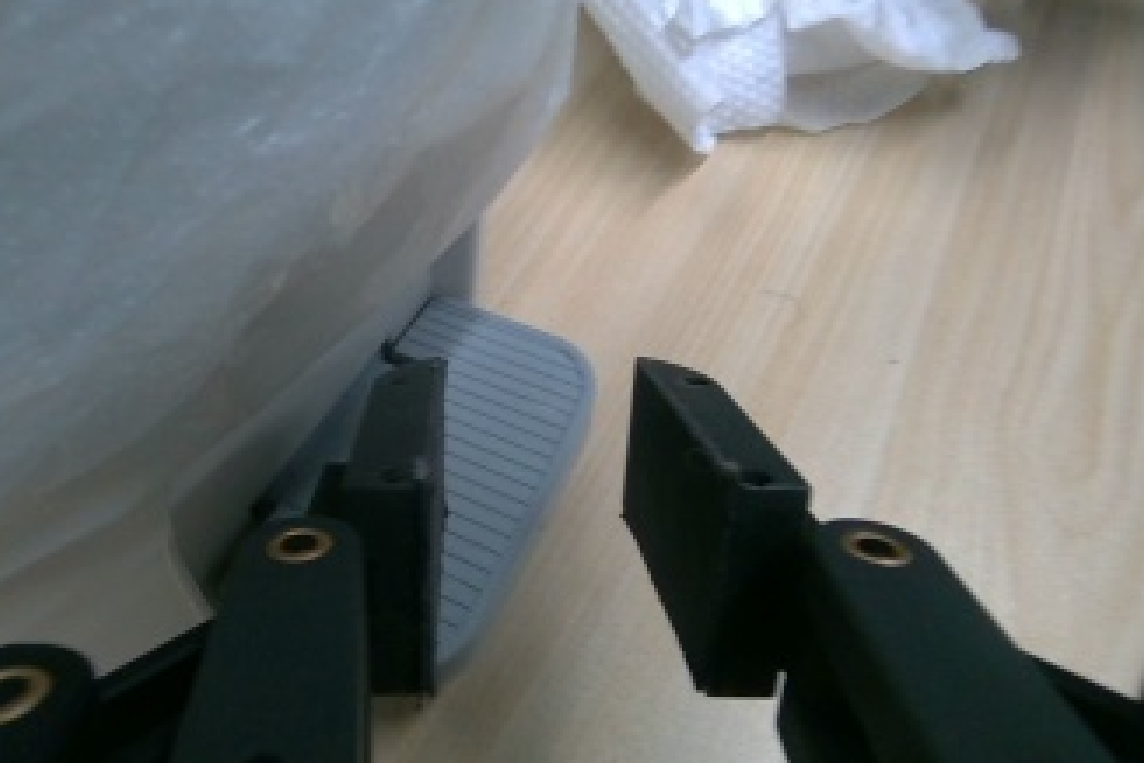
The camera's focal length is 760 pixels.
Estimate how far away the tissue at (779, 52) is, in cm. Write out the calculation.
Actual span ~ 11.6 cm
Endpoints: (617, 52), (1016, 52)
Span in the image = 1016 - 617 = 399 px
Distance from the camera = focal length * actual span / span in the image = 760 * 11.6 / 399 = 22.1 cm
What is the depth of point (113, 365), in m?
0.05
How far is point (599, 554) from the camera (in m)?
0.15
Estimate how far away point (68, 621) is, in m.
0.09
